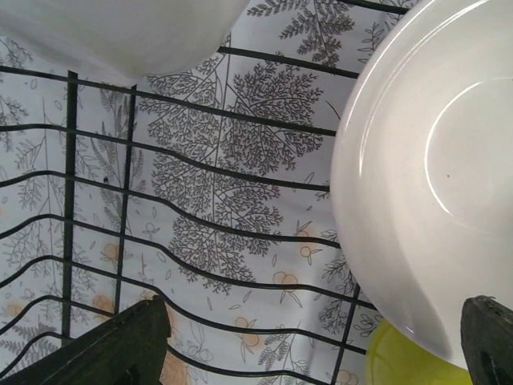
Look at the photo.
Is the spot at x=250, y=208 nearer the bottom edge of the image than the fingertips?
no
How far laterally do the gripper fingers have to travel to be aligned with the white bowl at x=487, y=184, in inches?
2.8 right
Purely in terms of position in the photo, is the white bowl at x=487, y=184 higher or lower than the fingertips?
higher
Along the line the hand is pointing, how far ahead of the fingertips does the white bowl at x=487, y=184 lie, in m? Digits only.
0.055
